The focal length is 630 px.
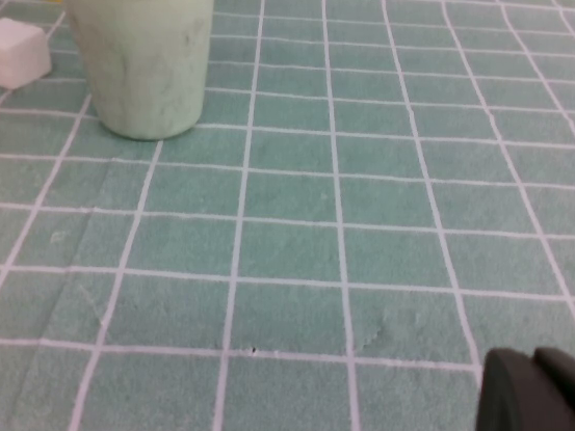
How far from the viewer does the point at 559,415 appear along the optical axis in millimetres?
88

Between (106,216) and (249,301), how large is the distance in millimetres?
87

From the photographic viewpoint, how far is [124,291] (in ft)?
0.88

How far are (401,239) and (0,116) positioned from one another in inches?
9.36

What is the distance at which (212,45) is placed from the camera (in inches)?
17.82

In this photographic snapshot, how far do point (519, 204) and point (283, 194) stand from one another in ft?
0.41

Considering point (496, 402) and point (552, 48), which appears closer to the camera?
point (496, 402)

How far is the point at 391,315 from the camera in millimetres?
269

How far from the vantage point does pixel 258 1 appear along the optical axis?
1.689ft

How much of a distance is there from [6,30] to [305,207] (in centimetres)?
22.0

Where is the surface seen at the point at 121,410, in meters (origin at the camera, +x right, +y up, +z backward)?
(-0.059, -0.070, -0.224)

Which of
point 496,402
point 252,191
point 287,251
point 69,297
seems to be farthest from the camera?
point 252,191

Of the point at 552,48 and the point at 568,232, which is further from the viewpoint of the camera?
the point at 552,48

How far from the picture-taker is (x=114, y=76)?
12.57 inches

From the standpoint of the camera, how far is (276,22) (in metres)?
0.49

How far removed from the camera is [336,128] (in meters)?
0.38

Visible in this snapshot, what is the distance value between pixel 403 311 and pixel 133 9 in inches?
7.21

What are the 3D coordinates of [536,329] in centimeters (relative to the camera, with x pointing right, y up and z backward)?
(10.5, -4.9, -27.0)

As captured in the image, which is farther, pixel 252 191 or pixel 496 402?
pixel 252 191

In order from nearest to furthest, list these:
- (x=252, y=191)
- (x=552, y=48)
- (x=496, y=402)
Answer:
(x=496, y=402) → (x=252, y=191) → (x=552, y=48)

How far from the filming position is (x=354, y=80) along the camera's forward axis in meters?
0.43

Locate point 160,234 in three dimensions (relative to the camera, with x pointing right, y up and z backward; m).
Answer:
(-0.060, -0.009, -0.297)

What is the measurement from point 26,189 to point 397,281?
0.19 m
